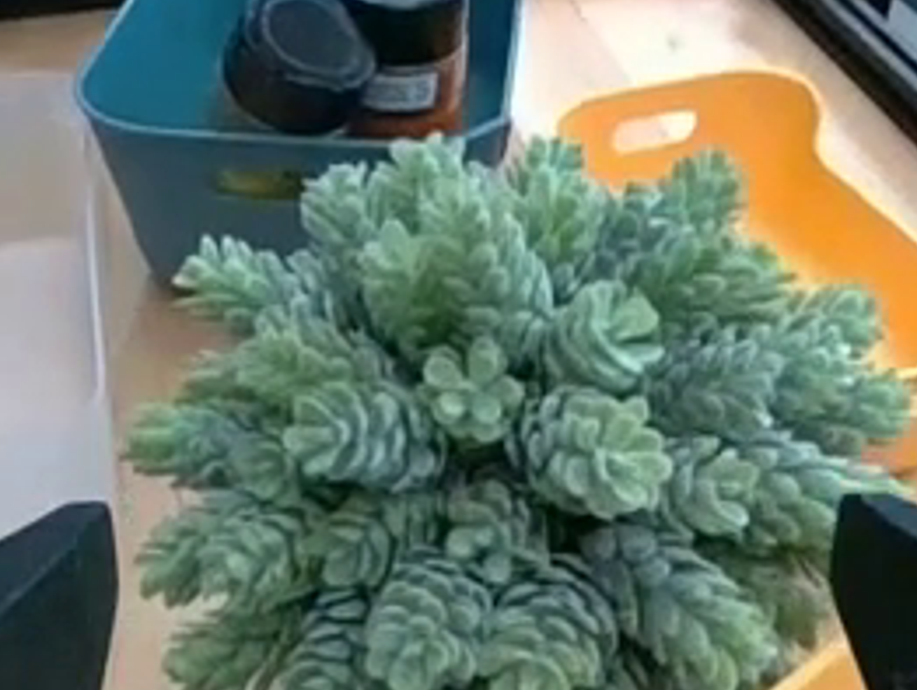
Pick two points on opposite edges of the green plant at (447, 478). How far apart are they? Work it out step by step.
Physical span ~ 13.3 cm
Endpoints: (181, 487), (877, 466)
Span in the image = sqrt((877 - 181)**2 + (487 - 466)**2) = 696 px
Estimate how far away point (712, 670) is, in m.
0.19
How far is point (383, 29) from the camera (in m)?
0.35
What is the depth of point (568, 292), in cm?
21.2
